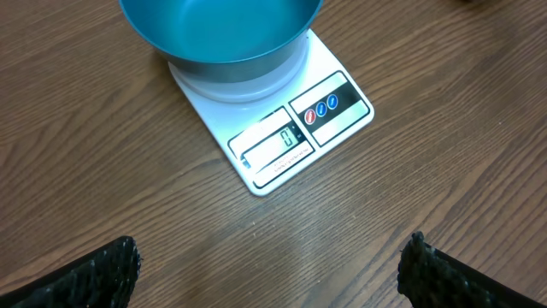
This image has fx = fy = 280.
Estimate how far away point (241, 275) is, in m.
0.254
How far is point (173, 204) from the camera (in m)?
0.270
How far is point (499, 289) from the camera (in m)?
0.062
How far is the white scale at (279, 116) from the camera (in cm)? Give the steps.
True span: about 14.9 cm
Edge pixels: (212, 133), (331, 53)
Span in pixels = sqrt((331 - 212)^2 + (133 - 53)^2) = 143 px
Depth = focal length * true span / span in pixels = 280 * 14.9 / 143 = 29.2 cm
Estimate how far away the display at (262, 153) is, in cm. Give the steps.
True span: about 5.6 cm
Edge pixels: (246, 165), (293, 133)
Span in pixels = sqrt((293 - 246)^2 + (165 - 133)^2) = 57 px
Depth = focal length * true span / span in pixels = 280 * 5.6 / 57 = 27.5 cm
